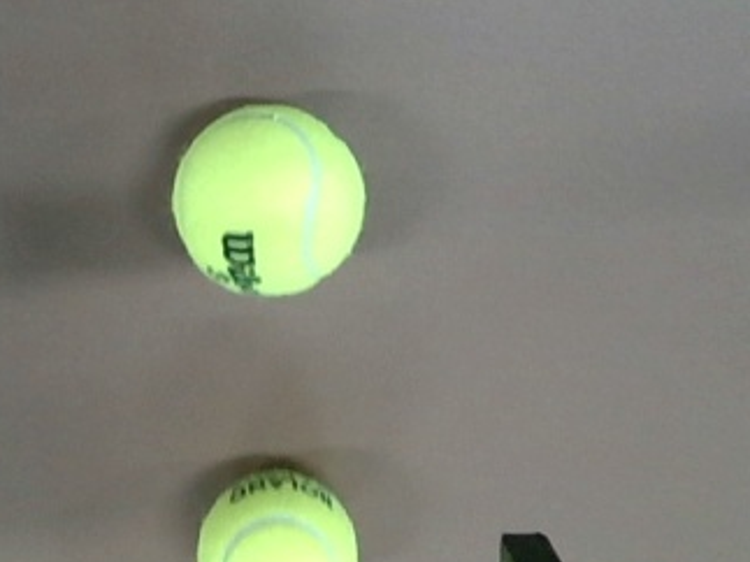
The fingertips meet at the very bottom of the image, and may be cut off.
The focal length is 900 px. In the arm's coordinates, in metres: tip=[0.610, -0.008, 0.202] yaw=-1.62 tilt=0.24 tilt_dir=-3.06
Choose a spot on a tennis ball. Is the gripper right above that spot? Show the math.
Tennis ball: at (268, 196)
Where the gripper would land: (243, 256)
Error right in the image ≈ 0.008 m
Error up in the image ≈ 0.020 m
Image right, in the arm's axes = (cos(yaw), sin(yaw)) = (cos(-1.62), sin(-1.62)) = (-0.049, -0.999)
Image up, in the arm's axes = (-sin(yaw), cos(yaw)) = (0.999, -0.049)
Move = error right × image right + error up × image up = 0.008 × (-0.049, -0.999) + 0.020 × (0.999, -0.049) = (0.020, -0.009) m
New position = tip + move = (0.610, -0.008) + (0.020, -0.009) = (0.630, -0.017) m
Length of the move = √(0.020² + (-0.009)²) = 0.022 m
Lined up (within 0.02 m)? 0.022 ≥ 0.02, so no
